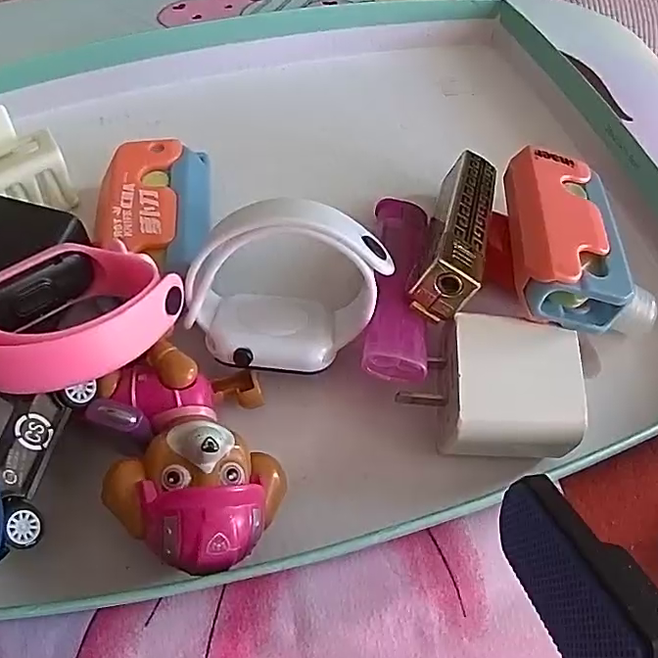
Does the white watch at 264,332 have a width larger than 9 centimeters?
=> No
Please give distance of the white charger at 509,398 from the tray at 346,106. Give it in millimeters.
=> 162
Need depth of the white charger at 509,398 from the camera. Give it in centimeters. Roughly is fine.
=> 16
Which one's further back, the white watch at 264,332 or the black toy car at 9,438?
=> white watch
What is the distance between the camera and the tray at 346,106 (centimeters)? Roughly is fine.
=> 27
